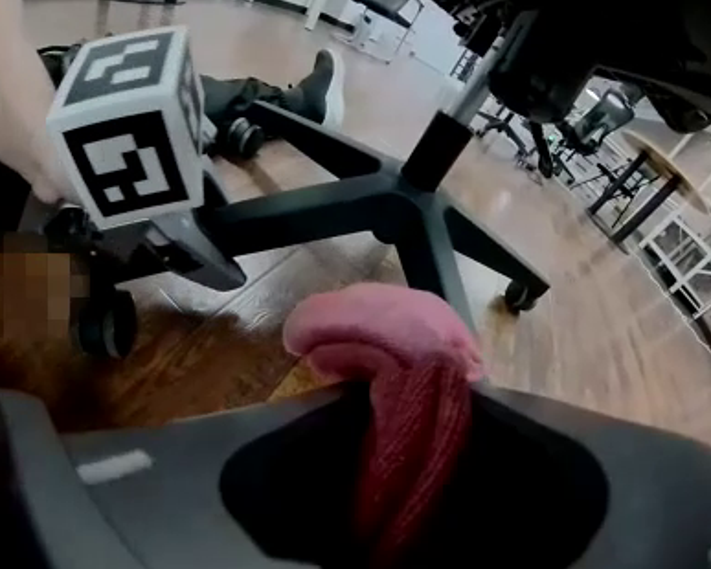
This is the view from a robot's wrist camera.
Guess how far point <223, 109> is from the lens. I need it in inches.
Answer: 17 inches
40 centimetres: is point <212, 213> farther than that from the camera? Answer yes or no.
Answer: no
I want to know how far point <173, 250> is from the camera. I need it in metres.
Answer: 0.18 metres
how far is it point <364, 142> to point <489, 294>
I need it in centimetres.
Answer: 54 centimetres
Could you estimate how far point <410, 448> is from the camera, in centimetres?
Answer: 9 centimetres
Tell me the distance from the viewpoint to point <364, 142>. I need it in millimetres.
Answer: 737 millimetres
